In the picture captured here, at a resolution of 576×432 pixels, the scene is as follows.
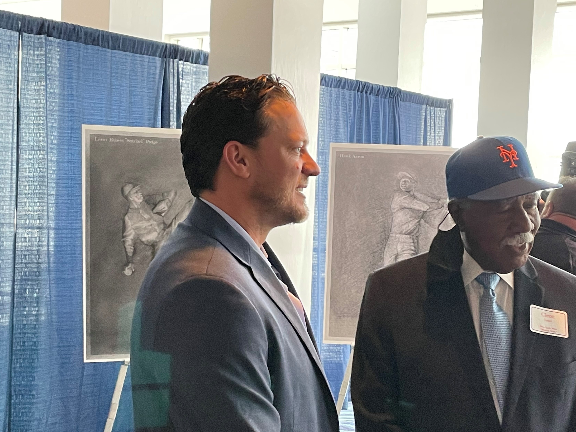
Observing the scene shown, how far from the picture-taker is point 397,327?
1563mm

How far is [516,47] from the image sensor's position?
8.40 ft

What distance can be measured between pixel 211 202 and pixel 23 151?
7.18 ft

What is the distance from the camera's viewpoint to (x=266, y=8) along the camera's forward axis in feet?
7.64

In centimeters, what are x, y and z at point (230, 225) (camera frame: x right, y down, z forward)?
(-11, 2, 133)

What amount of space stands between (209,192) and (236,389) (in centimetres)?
45

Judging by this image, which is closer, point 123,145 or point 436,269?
point 436,269

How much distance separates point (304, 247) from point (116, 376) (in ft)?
3.94

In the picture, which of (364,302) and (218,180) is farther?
(364,302)

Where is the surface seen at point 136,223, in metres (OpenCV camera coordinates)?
(-0.67, 0.03, 3.04)

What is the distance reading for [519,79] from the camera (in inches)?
98.2

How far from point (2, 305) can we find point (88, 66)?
4.04ft

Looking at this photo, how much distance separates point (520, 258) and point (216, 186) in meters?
0.69

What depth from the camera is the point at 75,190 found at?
11.1 ft

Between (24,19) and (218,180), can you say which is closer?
(218,180)

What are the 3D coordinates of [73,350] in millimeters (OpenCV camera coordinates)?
(-1067, 669, 3395)

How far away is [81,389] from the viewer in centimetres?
344

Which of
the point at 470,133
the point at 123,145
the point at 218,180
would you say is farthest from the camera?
the point at 470,133

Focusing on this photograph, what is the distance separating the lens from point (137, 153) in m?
2.98

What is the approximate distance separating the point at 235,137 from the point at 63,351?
2.37m

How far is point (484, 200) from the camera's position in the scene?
4.92 feet

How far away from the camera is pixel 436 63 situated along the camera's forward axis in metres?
7.45

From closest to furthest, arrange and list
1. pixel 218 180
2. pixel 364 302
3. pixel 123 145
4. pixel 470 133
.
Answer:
pixel 218 180 → pixel 364 302 → pixel 123 145 → pixel 470 133
